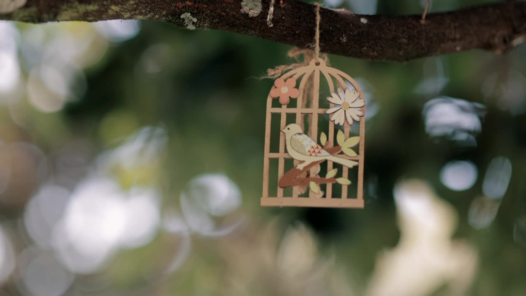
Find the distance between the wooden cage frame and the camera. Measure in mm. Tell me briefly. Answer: Maybe 467 mm.
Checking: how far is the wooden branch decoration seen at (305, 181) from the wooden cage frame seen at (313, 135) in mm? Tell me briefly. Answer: Looks like 33 mm.
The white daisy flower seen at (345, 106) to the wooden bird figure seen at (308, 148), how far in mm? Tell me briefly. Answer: About 40 mm, straight-line.
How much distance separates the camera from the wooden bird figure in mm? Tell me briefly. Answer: Roughly 464 mm from the viewpoint.
